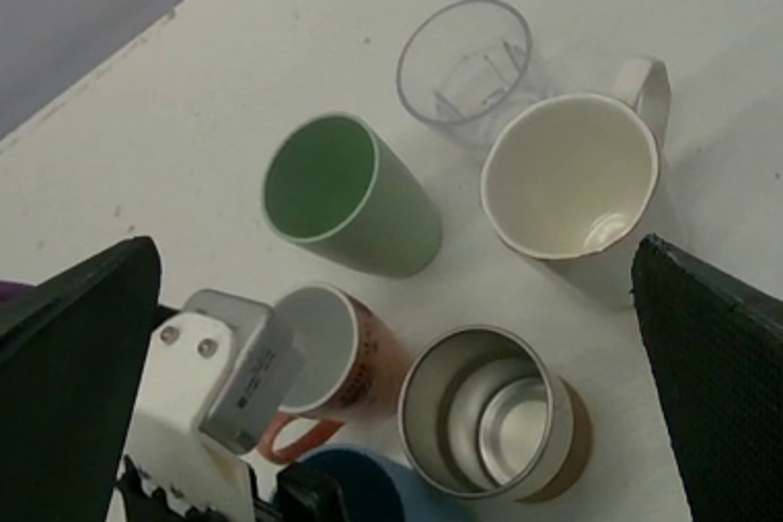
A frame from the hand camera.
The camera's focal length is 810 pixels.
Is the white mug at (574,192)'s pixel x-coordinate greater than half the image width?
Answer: yes
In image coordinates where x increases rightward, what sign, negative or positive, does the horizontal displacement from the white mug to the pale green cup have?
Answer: negative
